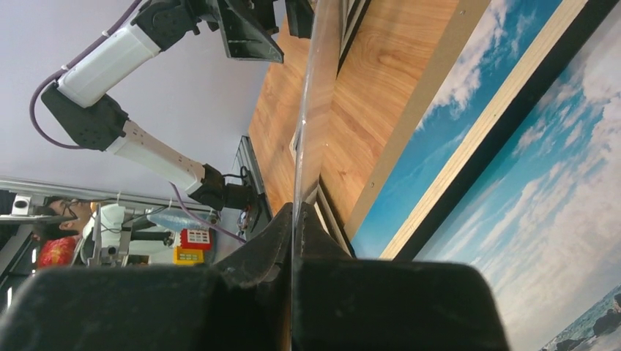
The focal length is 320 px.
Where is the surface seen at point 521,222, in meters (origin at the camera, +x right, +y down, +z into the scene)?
(0.142, 0.032, 0.205)

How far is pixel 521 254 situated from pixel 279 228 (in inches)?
7.03

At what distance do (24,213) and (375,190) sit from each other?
110.8cm

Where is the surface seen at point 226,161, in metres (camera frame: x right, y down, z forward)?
(-0.277, -0.043, 1.082)

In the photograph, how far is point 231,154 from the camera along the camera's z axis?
107.5 cm

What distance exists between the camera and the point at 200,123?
98.8cm

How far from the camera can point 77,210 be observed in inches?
40.58

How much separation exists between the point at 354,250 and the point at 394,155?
119mm

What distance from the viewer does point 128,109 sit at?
90.5 centimetres

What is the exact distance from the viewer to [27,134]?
2.821 feet

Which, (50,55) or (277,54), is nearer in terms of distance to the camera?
(277,54)

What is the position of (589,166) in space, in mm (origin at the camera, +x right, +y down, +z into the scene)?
(162, -4, 178)

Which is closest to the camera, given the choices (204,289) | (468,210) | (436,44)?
(204,289)

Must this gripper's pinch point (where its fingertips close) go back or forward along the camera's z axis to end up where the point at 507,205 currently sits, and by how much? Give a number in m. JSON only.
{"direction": "forward", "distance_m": 0.067}

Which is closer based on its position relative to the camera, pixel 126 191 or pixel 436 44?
pixel 436 44

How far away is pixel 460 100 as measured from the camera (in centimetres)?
26.7

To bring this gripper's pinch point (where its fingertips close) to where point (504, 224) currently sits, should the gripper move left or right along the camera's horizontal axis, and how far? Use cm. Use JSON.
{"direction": "right", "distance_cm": 14.2}

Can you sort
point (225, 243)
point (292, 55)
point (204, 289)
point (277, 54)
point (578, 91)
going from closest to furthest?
point (204, 289)
point (578, 91)
point (277, 54)
point (292, 55)
point (225, 243)

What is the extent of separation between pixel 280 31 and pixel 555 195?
0.816m

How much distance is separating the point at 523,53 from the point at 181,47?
0.853m

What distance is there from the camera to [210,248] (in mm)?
1117

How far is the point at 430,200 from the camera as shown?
0.250 meters

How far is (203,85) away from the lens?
3.050 ft

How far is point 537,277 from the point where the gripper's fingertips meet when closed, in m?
0.160

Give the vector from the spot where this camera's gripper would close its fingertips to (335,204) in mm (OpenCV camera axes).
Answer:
(45, 24, 282)
